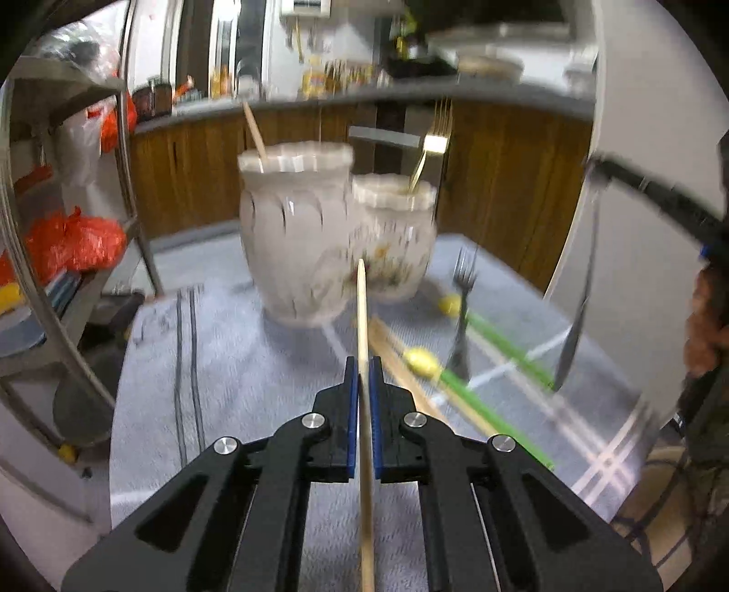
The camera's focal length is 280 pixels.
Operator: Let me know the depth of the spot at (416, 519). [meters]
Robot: 0.112 meters
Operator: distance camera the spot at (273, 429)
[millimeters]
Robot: 153 millimeters
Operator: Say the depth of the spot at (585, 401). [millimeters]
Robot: 166 millimeters
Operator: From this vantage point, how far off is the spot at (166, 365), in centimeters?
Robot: 18.1 centimeters
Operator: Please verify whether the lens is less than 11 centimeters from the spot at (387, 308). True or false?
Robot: false
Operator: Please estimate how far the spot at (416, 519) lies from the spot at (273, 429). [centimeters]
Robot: 9.9 centimeters
